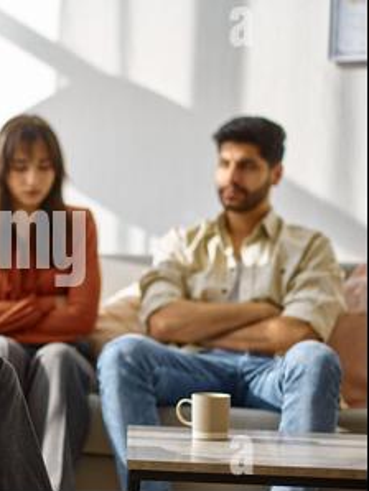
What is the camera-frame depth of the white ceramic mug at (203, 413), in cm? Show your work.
Edges: (175, 414), (230, 414)
True size across the line of sight ≈ 11.9 cm
Apparent size = 230 − 175 = 55 px
Focal length ≈ 2130 px
Distance = focal length × true size ÷ apparent size = 2130 × 11.9 ÷ 55 = 460.9 cm
